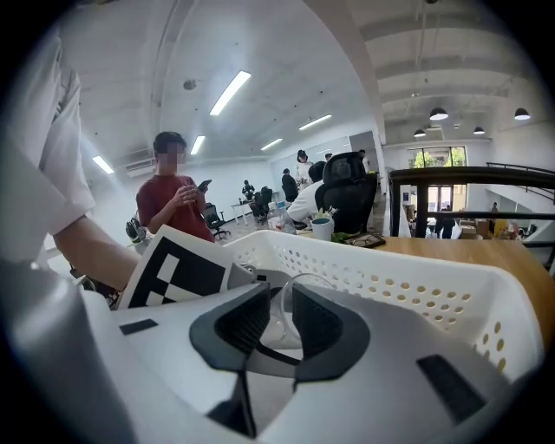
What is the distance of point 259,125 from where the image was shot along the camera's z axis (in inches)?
161.08

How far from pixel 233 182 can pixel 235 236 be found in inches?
105.32

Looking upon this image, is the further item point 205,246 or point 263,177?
point 263,177

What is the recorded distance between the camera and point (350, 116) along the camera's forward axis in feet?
11.344

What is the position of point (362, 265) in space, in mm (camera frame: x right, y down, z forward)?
(85, 48, 120)

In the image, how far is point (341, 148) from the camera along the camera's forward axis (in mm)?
4036

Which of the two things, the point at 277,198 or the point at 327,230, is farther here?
the point at 277,198

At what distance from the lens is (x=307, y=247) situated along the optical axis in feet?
0.575

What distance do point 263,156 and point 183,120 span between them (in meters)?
3.760

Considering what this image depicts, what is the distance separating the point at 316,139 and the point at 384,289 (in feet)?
17.710

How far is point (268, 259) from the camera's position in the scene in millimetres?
253

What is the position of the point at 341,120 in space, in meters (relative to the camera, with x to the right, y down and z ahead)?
(2.066, -3.465, 3.677)

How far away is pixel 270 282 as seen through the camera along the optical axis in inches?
5.66

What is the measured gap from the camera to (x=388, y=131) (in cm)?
366.4

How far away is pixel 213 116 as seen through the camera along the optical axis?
2894 mm

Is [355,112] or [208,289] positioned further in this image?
[355,112]

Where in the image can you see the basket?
(417,286)

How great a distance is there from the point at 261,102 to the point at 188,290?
436.6 cm
